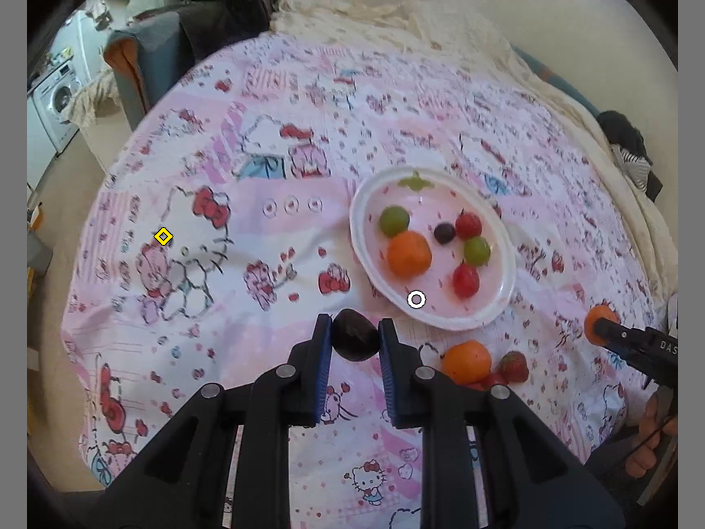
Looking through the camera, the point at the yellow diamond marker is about 18.3 cm away.
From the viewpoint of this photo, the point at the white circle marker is 22.5 cm away.
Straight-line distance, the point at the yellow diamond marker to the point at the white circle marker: 24.6 cm.
